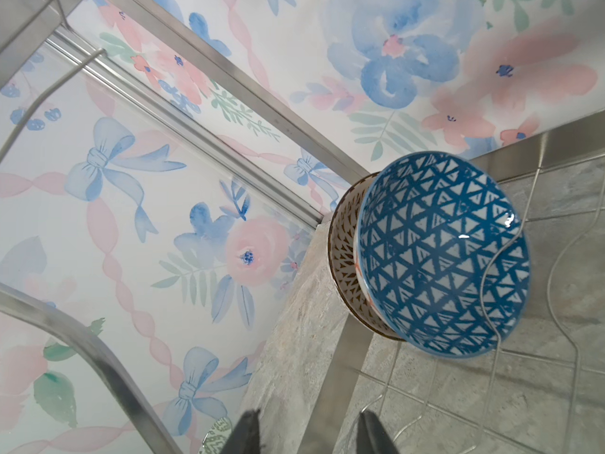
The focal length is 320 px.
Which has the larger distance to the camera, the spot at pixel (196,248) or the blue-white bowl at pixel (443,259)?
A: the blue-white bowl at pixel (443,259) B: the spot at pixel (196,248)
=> B: the spot at pixel (196,248)
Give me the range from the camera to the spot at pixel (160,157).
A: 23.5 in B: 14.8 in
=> A: 23.5 in
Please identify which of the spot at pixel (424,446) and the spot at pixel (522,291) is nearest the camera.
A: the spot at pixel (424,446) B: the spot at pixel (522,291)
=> B: the spot at pixel (522,291)
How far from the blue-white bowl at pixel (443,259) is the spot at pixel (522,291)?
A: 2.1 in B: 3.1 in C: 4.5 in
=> A: 2.1 in
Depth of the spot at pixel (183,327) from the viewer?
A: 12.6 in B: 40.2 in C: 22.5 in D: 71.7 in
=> C: 22.5 in
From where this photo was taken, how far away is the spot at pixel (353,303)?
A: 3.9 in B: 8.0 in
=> B: 8.0 in
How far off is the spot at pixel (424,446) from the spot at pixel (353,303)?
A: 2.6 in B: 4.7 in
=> B: 4.7 in
